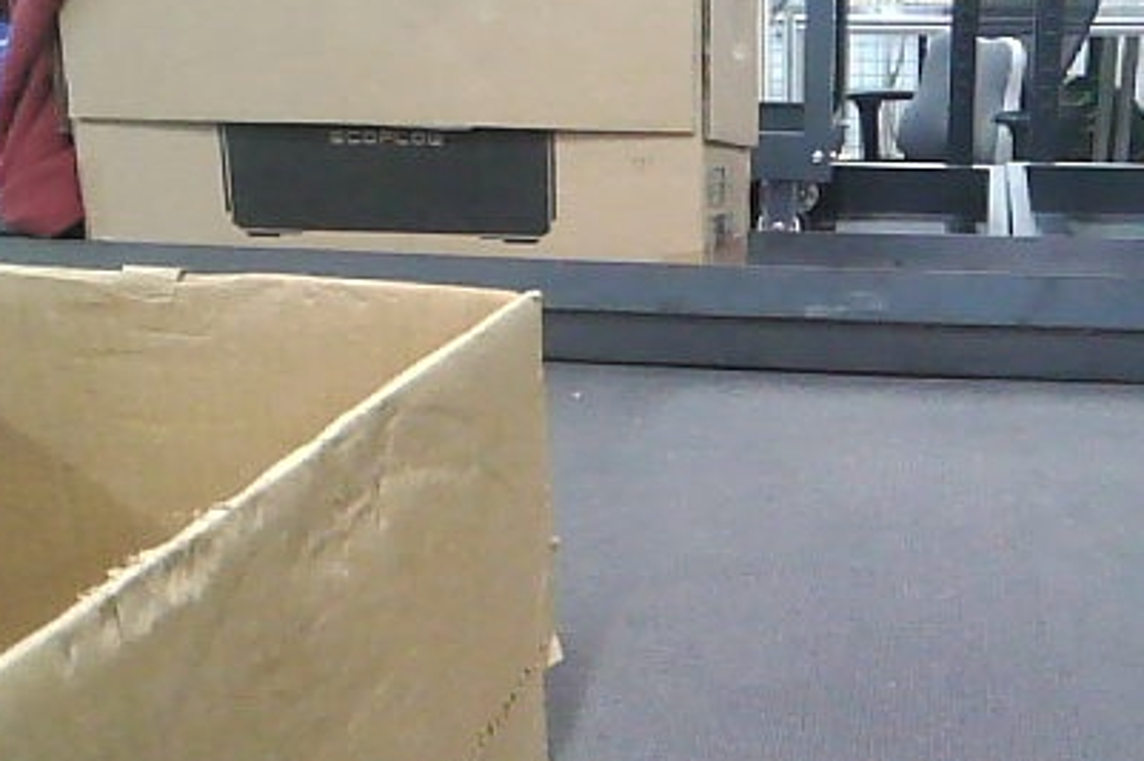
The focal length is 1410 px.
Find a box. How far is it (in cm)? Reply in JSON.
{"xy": [372, 89], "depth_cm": 94.4}
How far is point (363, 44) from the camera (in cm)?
93.8
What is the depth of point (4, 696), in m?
0.23
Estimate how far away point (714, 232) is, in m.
1.01
